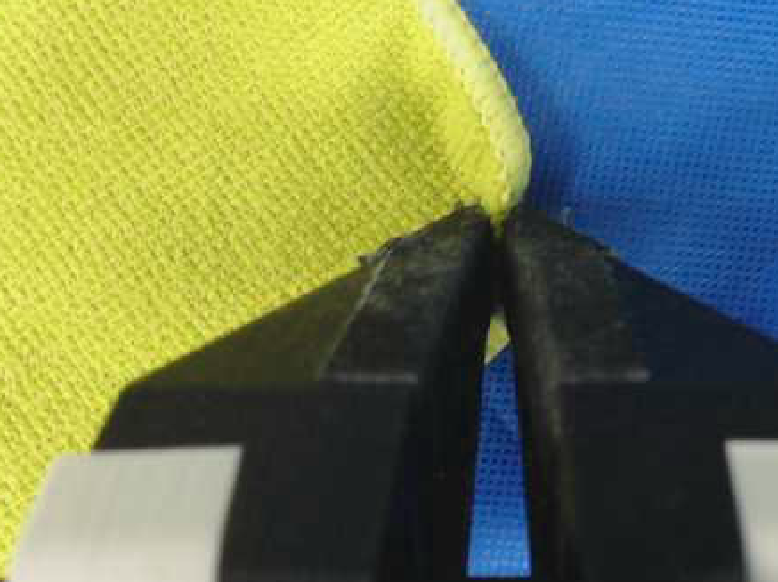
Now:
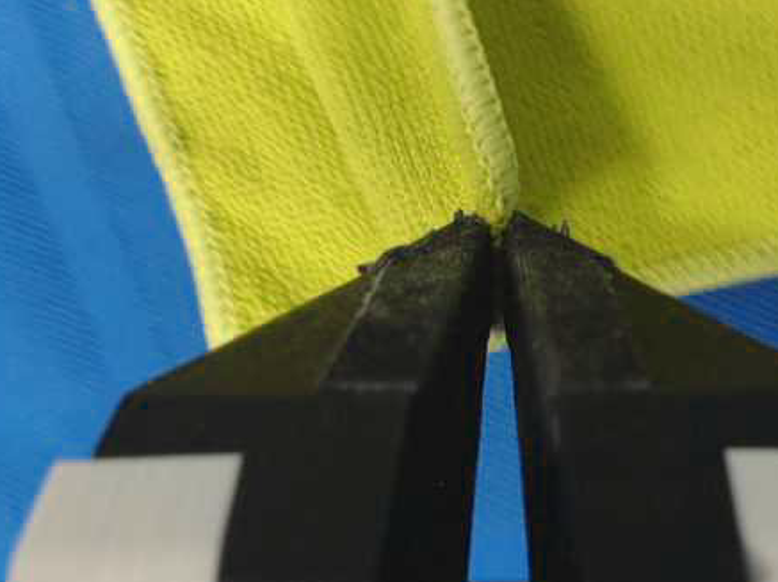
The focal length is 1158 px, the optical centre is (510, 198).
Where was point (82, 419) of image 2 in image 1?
out of view
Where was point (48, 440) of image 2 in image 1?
out of view
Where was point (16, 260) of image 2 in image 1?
out of view
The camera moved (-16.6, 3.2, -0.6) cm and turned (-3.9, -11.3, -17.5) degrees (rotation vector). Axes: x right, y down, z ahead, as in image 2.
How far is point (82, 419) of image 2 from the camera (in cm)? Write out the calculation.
Match in image 1: out of view, so can't triangulate
Depth ≈ 21.8 cm
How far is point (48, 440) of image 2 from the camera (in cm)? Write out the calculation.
Match in image 1: out of view, so can't triangulate
Depth ≈ 22.0 cm
